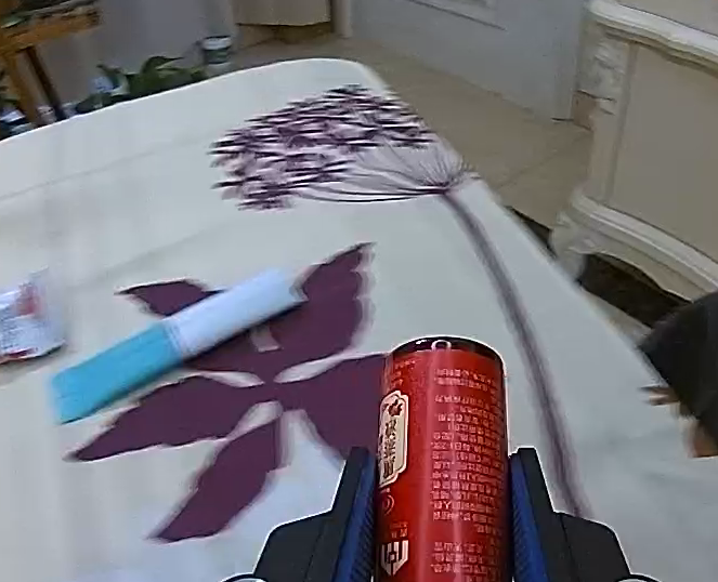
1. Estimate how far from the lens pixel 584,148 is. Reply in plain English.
About 1.51 m from the camera.
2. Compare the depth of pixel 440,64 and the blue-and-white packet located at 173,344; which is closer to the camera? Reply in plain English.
The blue-and-white packet located at 173,344 sits closer.
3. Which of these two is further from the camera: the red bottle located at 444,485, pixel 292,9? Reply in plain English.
That would be pixel 292,9.
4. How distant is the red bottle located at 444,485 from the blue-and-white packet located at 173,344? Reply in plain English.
That's roughly 0.14 m.
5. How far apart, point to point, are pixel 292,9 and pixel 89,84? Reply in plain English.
Close to 0.76 m.
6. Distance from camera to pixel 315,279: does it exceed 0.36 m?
no
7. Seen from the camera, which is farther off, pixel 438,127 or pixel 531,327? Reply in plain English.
Pixel 438,127 sits farther back.
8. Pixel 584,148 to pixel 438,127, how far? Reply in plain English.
I'd say 0.36 m.
